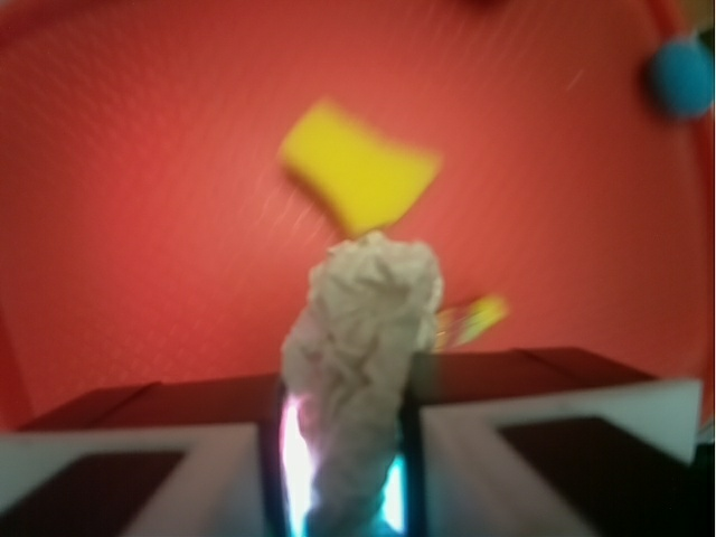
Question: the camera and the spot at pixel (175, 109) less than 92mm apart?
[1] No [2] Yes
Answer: 1

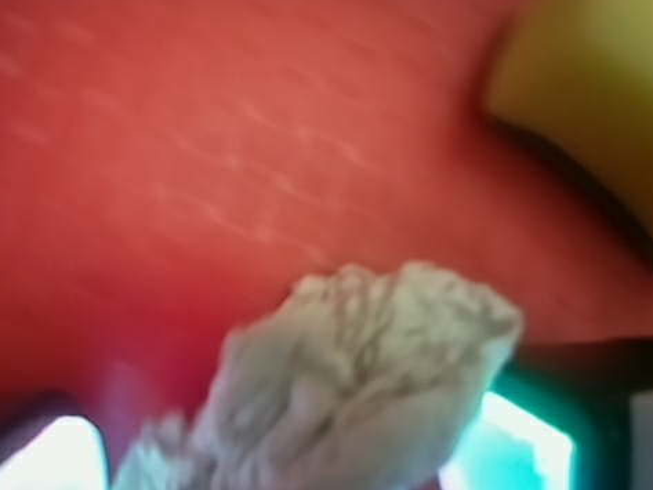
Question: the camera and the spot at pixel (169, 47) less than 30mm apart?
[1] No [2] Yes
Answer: 1

